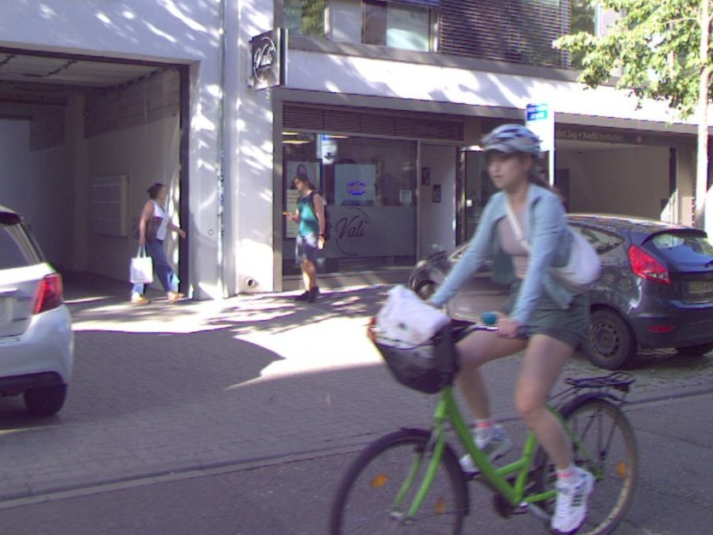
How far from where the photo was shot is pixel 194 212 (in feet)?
42.0

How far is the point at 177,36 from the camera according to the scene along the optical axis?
40.5 ft

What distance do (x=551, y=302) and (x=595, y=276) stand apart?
1.15 ft

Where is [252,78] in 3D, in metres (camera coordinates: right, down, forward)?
(-1.60, -2.77, 12.58)

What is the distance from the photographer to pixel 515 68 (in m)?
16.2

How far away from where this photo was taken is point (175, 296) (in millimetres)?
12072

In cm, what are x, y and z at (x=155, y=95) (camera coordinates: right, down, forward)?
(-346, -283, 1405)

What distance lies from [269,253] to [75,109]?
7334 mm

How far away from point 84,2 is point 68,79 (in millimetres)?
5032

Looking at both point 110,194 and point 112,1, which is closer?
point 112,1

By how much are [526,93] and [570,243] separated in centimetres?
1337

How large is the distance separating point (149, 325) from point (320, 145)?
8716mm

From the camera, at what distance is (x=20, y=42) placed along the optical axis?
11.5 meters

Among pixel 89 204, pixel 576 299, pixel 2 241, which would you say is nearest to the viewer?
pixel 576 299

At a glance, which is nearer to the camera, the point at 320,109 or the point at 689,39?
the point at 689,39

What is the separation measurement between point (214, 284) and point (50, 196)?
9.58m

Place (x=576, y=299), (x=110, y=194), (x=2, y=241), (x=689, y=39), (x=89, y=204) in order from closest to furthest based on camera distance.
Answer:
(x=576, y=299) → (x=2, y=241) → (x=689, y=39) → (x=110, y=194) → (x=89, y=204)

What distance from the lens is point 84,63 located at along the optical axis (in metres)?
13.9

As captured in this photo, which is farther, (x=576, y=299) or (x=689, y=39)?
(x=689, y=39)

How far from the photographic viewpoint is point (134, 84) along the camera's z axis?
1486 centimetres

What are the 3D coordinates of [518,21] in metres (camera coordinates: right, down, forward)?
(3.23, -4.75, 16.82)

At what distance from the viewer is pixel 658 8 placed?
12045mm

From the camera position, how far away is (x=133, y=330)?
9.28m
